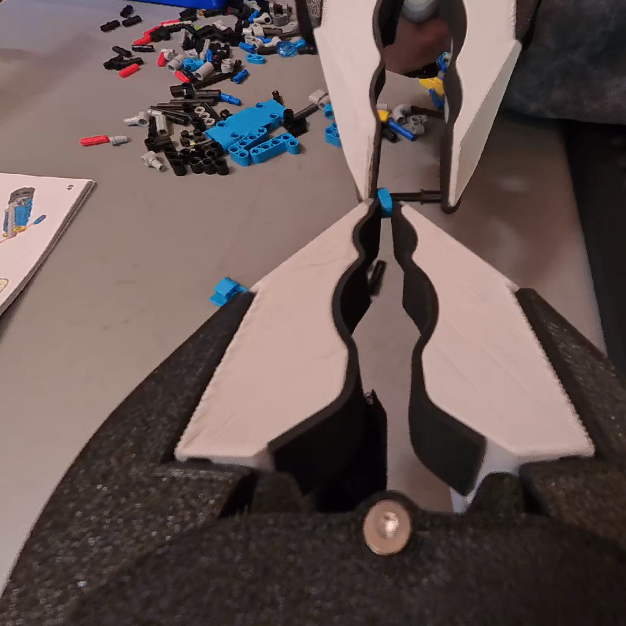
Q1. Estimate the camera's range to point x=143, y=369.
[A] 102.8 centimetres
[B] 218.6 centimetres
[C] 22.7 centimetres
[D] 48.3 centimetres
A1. [C]

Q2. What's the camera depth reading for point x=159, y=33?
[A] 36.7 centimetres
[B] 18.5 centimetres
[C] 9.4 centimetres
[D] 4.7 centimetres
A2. [A]

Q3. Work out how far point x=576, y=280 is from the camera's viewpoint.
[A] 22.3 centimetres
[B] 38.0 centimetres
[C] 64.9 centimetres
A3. [A]

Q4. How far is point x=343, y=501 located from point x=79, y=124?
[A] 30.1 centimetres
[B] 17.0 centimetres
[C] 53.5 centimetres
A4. [A]

